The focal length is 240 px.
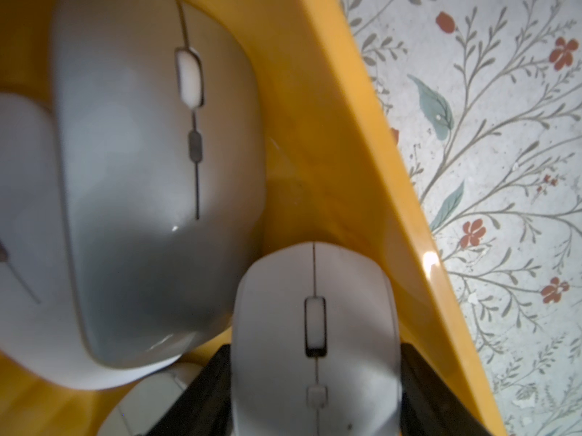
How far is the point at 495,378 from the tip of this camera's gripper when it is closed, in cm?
14.7

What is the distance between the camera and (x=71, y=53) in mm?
64

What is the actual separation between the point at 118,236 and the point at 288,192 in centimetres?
5.9

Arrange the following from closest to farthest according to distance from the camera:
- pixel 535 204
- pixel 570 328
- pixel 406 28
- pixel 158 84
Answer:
pixel 158 84, pixel 406 28, pixel 535 204, pixel 570 328

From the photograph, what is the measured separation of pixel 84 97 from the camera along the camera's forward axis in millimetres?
64

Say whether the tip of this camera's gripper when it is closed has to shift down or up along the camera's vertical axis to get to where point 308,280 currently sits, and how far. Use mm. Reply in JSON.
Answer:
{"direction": "up", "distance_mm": 32}

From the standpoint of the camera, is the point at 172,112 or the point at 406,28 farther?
the point at 406,28

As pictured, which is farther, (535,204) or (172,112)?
(535,204)

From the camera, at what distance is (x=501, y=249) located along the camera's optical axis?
126 millimetres

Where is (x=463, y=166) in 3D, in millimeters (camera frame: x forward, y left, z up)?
(114, -85, 24)

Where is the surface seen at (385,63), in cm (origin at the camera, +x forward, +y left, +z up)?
(10.1, -4.1, 6.2)

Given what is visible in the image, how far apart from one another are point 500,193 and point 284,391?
0.134 m

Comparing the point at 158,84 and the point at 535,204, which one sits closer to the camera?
the point at 158,84

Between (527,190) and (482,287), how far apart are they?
55 mm

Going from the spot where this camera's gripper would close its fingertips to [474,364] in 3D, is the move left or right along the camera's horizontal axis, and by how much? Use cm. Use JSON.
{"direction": "right", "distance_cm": 4.1}

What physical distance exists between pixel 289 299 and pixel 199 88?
0.064 m

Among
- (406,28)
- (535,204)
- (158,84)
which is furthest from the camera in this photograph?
(535,204)

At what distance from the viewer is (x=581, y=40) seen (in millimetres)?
102

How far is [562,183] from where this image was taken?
11.9cm

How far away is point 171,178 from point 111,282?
31 mm

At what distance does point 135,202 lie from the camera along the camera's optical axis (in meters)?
0.069

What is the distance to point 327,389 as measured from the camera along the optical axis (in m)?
0.072

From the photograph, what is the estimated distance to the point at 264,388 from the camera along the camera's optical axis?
7.4 centimetres

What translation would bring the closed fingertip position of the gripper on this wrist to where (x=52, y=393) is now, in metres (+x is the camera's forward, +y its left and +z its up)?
(0.020, 0.110, -0.020)

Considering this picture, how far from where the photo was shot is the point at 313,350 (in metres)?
0.074

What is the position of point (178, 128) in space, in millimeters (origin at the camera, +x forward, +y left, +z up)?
(70, 30, 23)
